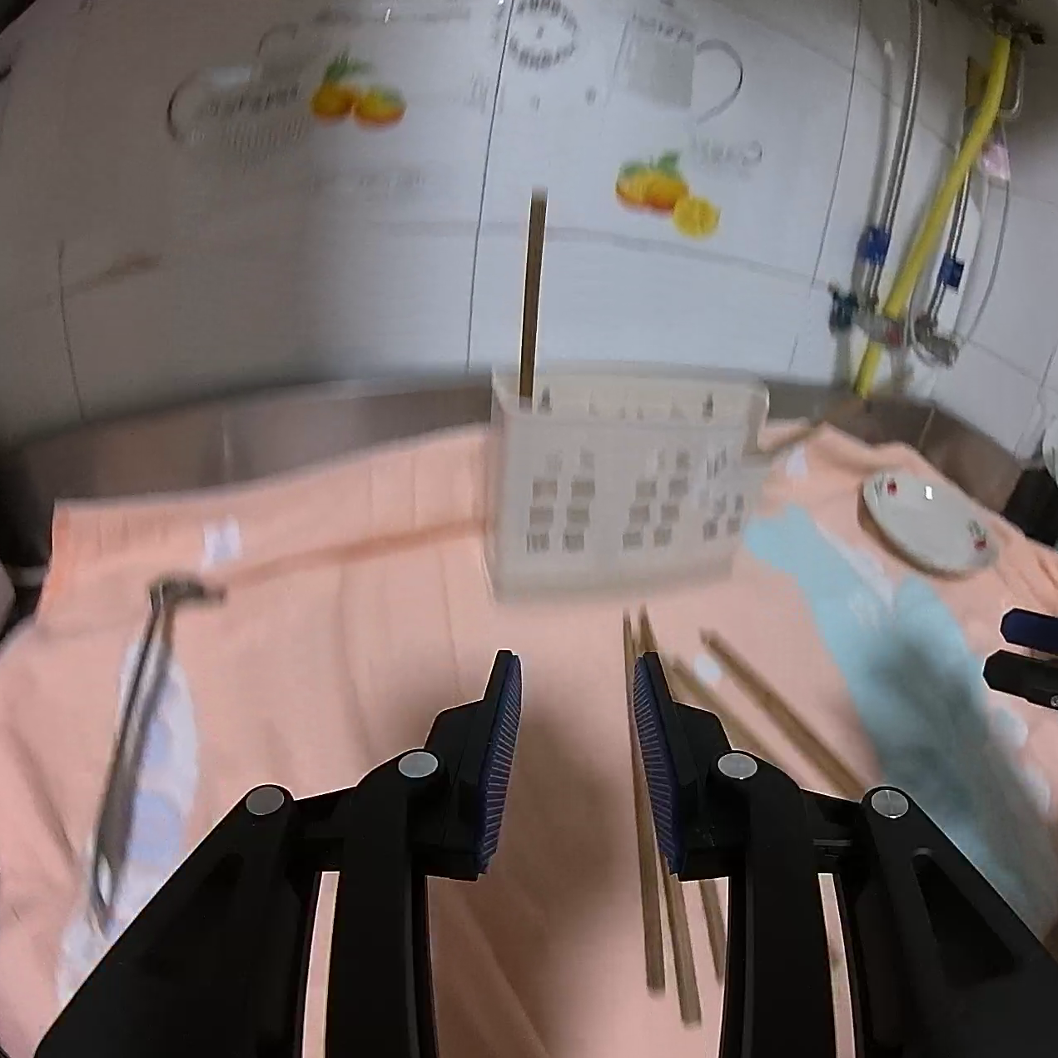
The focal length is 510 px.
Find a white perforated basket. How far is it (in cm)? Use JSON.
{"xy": [629, 475], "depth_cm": 29.9}
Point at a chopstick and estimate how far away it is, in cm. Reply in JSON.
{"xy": [653, 926], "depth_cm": 18.4}
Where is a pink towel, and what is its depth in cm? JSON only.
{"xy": [356, 622], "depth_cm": 30.3}
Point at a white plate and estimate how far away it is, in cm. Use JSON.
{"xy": [935, 524], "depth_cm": 50.6}
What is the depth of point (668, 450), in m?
0.294
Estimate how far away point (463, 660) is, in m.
0.298
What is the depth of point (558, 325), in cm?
38.0
